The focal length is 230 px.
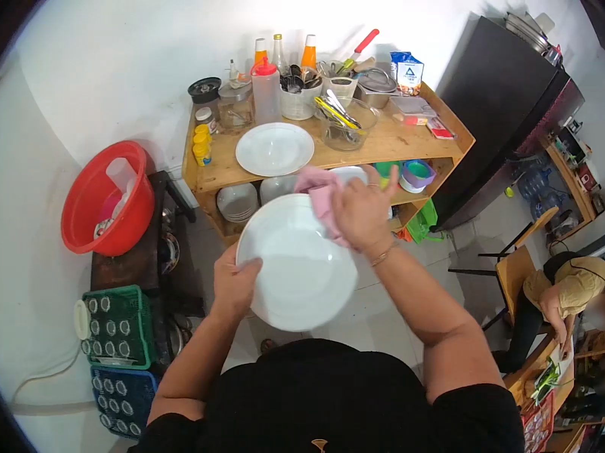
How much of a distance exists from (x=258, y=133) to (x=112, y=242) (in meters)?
0.676

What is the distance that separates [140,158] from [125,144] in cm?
19.4

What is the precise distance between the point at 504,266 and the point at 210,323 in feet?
4.467

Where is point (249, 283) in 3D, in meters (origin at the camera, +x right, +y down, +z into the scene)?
(-0.074, 0.078, 0.313)

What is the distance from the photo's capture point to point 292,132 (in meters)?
0.643

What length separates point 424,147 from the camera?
731mm

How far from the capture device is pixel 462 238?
4.807 feet

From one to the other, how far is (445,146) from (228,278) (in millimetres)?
868

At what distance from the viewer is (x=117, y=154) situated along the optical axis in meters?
0.815

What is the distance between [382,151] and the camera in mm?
717

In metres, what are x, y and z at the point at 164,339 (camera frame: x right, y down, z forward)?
(-0.531, 0.418, 0.690)

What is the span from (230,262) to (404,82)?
37.38 inches

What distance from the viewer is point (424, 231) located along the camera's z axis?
1.465 meters

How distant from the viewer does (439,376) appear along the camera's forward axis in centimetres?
21.3

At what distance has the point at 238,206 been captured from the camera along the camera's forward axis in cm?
89.6

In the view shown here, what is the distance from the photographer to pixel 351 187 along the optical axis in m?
0.370

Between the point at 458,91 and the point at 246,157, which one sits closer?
the point at 246,157

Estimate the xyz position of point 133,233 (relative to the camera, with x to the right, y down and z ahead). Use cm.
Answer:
(-66.5, 2.4, 73.6)

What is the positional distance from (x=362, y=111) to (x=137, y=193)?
0.878 m
